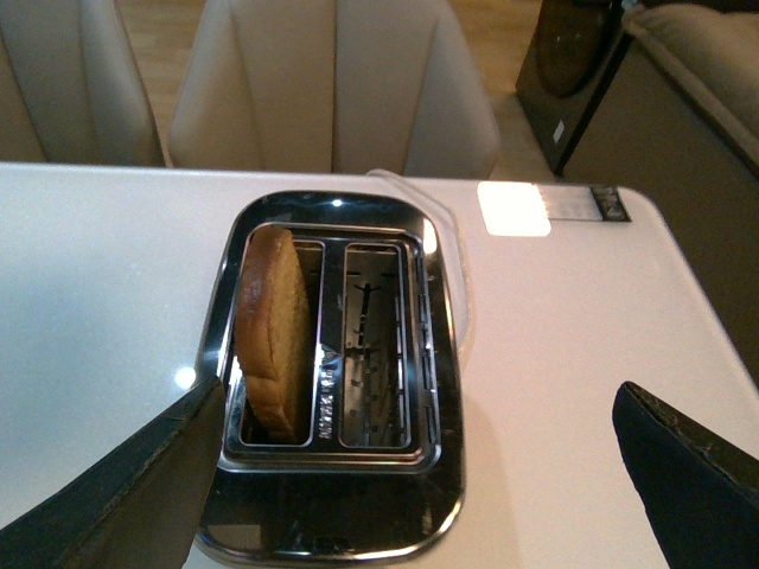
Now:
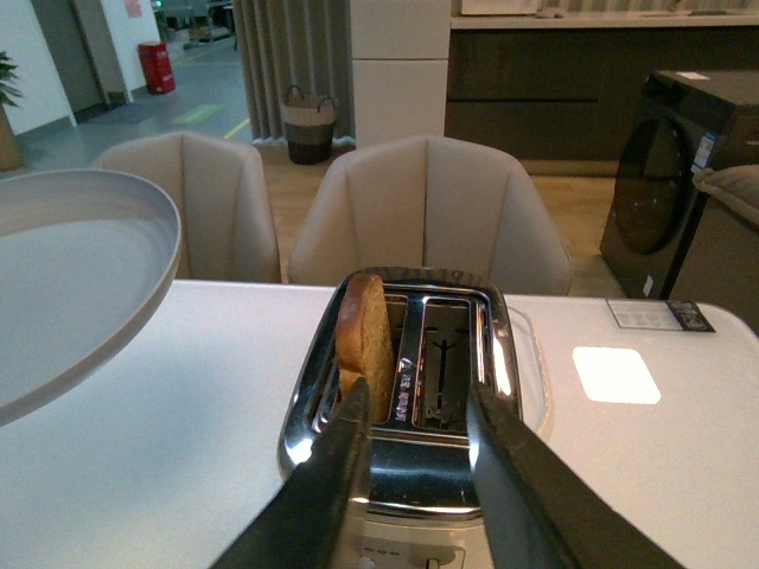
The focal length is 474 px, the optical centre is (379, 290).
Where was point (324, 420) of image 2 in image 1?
[231, 448]
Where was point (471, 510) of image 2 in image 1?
[411, 550]
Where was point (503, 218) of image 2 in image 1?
[427, 78]
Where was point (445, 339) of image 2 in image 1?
[368, 283]
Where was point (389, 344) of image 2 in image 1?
[304, 299]
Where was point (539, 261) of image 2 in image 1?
[464, 133]
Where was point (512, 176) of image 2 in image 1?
[440, 22]
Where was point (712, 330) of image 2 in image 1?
[628, 219]
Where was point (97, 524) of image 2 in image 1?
out of view
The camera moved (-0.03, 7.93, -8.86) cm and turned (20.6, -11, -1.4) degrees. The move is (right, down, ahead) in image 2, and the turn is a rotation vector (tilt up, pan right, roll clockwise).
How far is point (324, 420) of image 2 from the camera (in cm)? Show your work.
In image 1: (231, 448)
Lens distortion: small
Corrected for the turn = (231, 448) rotated by (-20.6, 11, 1.4) degrees = (300, 657)
Shift in y = 657 − 420 = 237 px
Pixels from centre = 657 − 290 = 367 px
Depth = (focal length × move down − pixels from centre × move ahead) ÷ shift = (474 × 7.93 − 367 × (-8.86)) ÷ 237 = (3758.82 − (-3251.62)) ÷ 237 = 7010.44 ÷ 237 = 29.6 cm
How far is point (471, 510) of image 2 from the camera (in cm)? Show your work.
In image 1: (411, 550)
Lens distortion: small
Corrected for the turn = (411, 550) rotated by (-20.6, 11, 1.4) degrees = (523, 863)
Shift in y = 863 − 510 = 353 px
Pixels from centre = 863 − 290 = 573 px
Depth = (focal length × move down − pixels from centre × move ahead) ÷ shift = (474 × 7.93 − 573 × (-8.86)) ÷ 353 = (3758.82 − (-5076.78)) ÷ 353 = 8835.6 ÷ 353 = 25.0 cm
